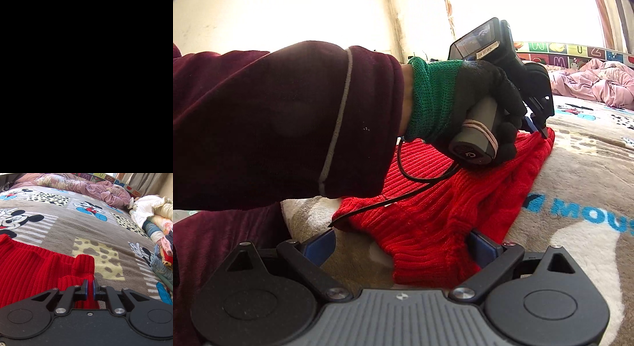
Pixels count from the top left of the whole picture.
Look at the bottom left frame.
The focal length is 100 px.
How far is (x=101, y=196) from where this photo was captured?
3.424 ft

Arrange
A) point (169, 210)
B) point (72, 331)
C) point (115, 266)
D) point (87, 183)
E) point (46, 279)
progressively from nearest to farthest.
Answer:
1. point (72, 331)
2. point (46, 279)
3. point (115, 266)
4. point (169, 210)
5. point (87, 183)

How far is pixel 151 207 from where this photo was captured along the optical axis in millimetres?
599

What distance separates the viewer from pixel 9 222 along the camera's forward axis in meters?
0.23

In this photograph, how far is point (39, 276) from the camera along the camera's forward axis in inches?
5.89

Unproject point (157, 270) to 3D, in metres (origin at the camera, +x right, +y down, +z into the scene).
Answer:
(0.262, 0.041, 0.299)

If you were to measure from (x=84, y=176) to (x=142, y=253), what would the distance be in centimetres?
143.2

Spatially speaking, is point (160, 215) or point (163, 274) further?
point (160, 215)

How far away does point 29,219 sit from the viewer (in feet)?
0.90

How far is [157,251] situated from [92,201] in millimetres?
750

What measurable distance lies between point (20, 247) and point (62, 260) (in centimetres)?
10.2

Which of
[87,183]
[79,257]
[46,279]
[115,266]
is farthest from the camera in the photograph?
[87,183]

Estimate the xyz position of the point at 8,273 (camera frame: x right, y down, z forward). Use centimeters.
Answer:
(-13.1, 2.5, 12.8)

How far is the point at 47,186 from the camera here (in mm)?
862

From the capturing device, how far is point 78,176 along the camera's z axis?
109.1 cm

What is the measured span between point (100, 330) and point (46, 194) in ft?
2.67

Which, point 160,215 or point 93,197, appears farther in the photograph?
point 93,197

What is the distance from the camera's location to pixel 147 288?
0.24m

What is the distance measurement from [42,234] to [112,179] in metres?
1.51

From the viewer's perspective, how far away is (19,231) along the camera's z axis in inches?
8.77

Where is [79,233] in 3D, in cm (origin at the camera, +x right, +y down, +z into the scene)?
(-2.2, -8.1, 30.9)

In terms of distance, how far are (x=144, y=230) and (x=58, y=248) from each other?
76.8cm
